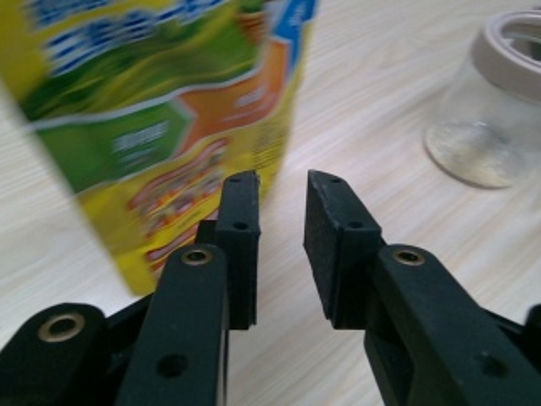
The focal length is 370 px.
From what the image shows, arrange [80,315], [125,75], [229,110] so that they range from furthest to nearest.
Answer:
[229,110]
[125,75]
[80,315]

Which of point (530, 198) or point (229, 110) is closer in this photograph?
point (229, 110)

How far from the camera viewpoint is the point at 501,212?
10.35 inches

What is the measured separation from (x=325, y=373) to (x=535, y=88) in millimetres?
194

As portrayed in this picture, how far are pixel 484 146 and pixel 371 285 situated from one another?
0.21 meters

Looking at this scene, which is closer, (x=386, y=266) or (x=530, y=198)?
(x=386, y=266)

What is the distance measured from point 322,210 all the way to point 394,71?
12.37 inches

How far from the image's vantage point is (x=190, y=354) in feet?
0.17

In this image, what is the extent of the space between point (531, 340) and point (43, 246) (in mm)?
243

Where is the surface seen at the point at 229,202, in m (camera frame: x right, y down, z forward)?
(-0.011, 0.000, 0.094)

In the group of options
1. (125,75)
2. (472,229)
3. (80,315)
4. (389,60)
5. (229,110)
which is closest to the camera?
(80,315)

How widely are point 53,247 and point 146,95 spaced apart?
0.15 metres

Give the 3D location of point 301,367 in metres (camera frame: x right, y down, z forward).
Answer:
(0.016, 0.086, 0.191)

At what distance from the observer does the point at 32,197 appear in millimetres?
242

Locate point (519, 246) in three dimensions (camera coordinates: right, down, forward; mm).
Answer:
(165, 29, 247)

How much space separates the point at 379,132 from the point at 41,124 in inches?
10.14

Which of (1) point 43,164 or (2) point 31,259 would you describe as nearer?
(2) point 31,259

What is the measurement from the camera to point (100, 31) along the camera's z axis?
0.318 ft

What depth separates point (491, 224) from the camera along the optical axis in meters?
0.26

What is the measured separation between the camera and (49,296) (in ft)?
0.66

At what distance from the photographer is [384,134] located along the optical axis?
0.996ft

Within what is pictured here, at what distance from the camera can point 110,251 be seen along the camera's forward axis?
0.16 metres

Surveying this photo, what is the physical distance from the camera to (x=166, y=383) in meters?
0.05
